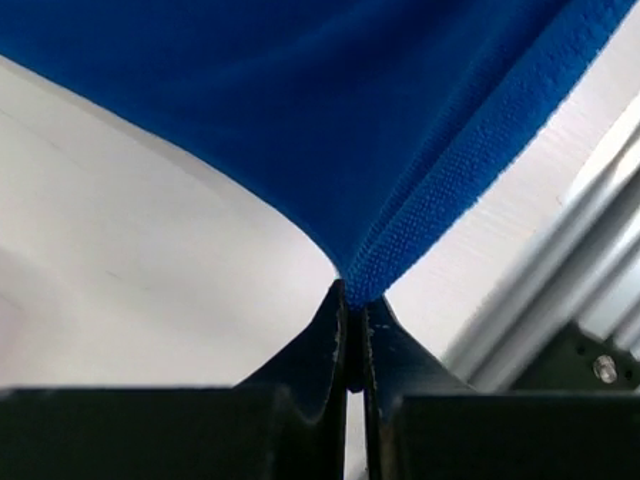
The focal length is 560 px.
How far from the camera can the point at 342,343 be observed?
4.05 inches

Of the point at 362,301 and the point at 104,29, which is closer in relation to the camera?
the point at 362,301

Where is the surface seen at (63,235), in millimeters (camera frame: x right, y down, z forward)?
(-137, -2, 309)

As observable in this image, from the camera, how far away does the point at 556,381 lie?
34.5cm

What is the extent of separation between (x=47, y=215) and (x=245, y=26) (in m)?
0.15

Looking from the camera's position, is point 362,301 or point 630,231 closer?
point 362,301

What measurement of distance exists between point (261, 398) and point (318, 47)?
238 mm

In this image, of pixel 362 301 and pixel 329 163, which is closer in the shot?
pixel 362 301

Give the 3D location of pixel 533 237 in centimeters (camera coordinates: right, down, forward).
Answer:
(12.1, -0.2, 30.8)

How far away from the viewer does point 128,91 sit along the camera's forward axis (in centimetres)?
27.2

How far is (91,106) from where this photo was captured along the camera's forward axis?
0.28 m

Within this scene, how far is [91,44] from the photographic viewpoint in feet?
0.86

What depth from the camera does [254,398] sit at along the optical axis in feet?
0.12

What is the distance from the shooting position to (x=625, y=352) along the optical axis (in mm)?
342

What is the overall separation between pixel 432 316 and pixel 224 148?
0.513 feet

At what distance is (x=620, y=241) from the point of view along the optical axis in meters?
0.31

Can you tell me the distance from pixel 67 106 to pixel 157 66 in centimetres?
5.1
